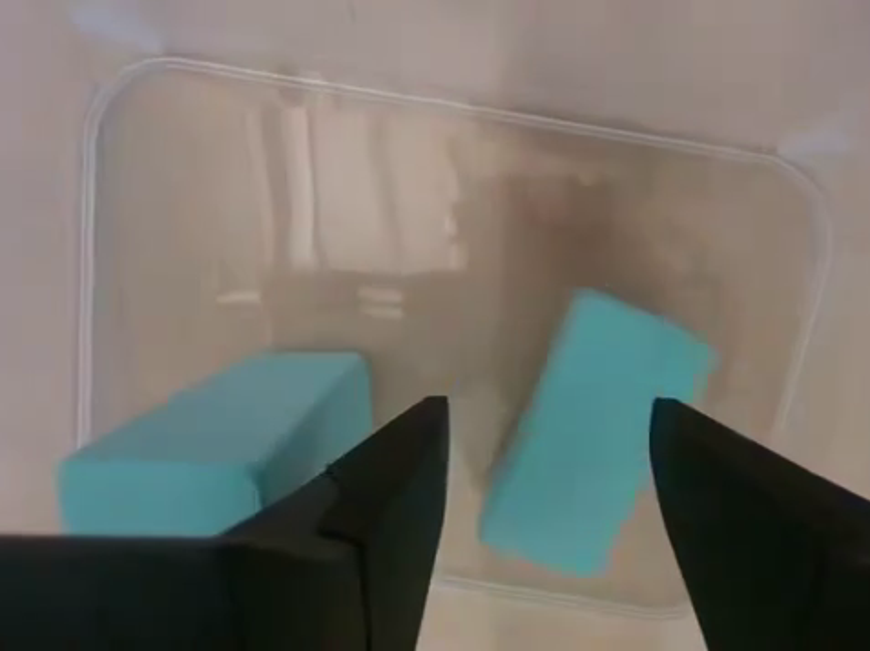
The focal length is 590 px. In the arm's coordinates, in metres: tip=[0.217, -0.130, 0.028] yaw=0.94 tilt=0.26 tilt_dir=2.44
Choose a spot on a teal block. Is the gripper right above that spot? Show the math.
Teal block: at (571, 478)
Spot straight below the gripper: (538, 404)
Error right in the image ≈ 0.008 m
Error up in the image ≈ -0.018 m
Image right, in the arm's axes = (cos(yaw), sin(yaw)) = (cos(0.94), sin(0.94)) = (0.590, 0.808)
Image up, in the arm's axes = (-sin(yaw), cos(yaw)) = (-0.808, 0.590)
Move = error right * image right + error up * image up = 0.008 * (0.590, 0.808) + (-0.018) * (-0.808, 0.590) = (0.019, -0.004) m
Target = tip + move = (0.217, -0.130) + (0.019, -0.004) = (0.236, -0.134) m
Distance to move = sqrt(0.019^2 + (-0.004)^2) = 0.019 m
Lined up (within 0.02 m)? 0.019 < 0.02, so yes
